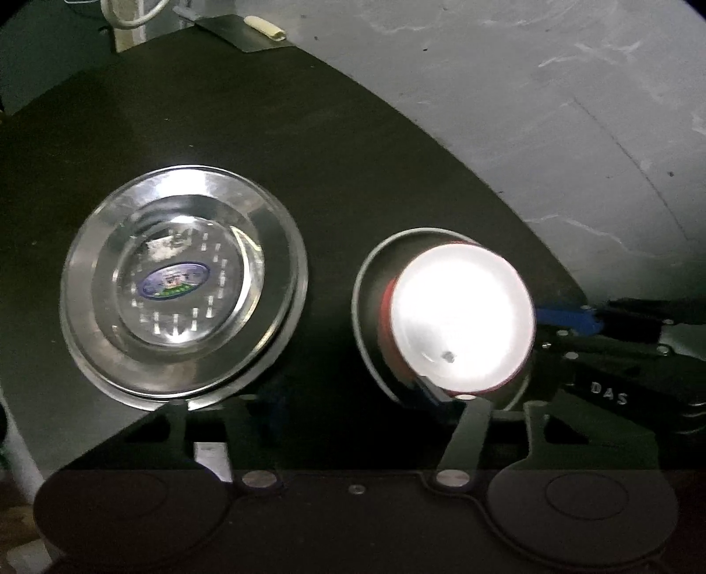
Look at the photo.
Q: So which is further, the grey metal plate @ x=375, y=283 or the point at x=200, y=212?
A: The point at x=200, y=212
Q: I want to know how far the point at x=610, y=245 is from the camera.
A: 27.0 cm
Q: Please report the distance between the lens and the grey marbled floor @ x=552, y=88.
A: 21.8 cm
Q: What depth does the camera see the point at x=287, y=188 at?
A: 25.6 cm
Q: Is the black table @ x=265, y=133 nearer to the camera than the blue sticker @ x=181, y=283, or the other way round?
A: The blue sticker
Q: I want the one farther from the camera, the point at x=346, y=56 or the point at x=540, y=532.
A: The point at x=346, y=56
